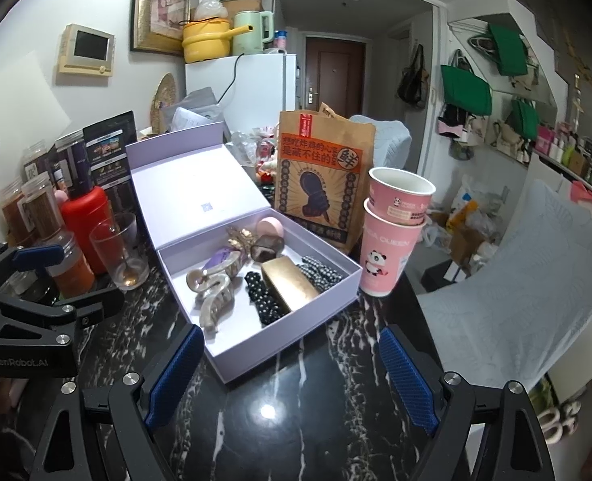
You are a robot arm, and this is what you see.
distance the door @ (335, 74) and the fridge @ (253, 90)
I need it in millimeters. 2987 mm
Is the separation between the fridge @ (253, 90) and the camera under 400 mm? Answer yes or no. no
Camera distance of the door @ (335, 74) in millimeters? 3138 mm
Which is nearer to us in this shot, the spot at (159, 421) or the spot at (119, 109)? the spot at (159, 421)
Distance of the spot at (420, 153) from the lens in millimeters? 1772 mm
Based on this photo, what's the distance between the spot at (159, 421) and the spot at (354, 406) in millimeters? 225 mm
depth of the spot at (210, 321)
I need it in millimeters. 277 mm
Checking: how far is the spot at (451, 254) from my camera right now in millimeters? 1608 mm
